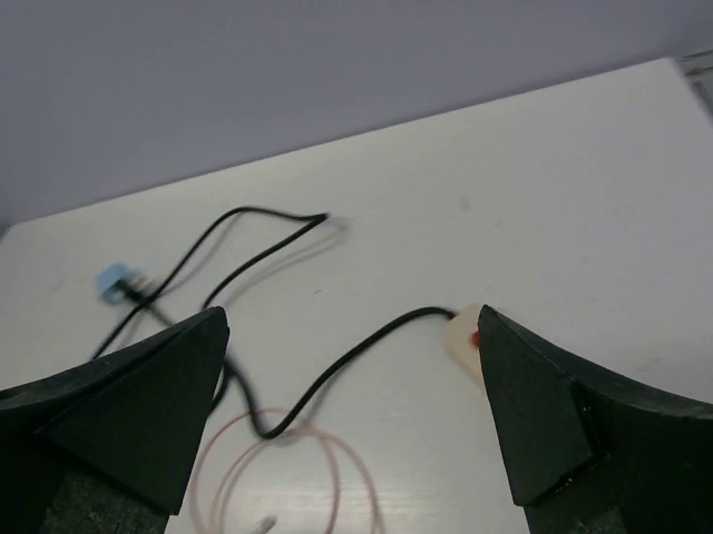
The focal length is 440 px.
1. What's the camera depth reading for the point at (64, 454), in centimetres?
~7.2cm.
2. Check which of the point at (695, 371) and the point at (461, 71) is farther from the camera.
The point at (461, 71).
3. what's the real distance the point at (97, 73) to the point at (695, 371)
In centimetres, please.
~71.7cm.
